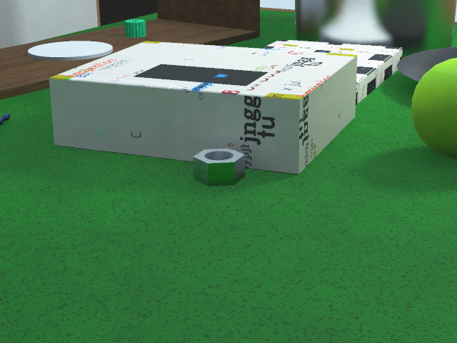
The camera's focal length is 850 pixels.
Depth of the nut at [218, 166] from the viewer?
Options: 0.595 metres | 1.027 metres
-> 0.595 metres
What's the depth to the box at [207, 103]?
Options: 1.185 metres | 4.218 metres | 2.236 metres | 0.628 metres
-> 0.628 metres
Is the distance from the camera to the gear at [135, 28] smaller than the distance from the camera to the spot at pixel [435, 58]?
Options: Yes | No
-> No
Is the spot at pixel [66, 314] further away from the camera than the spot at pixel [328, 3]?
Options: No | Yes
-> No
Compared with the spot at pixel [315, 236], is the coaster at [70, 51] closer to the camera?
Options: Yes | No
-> No
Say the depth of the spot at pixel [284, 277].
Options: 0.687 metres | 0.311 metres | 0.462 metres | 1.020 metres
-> 0.462 metres
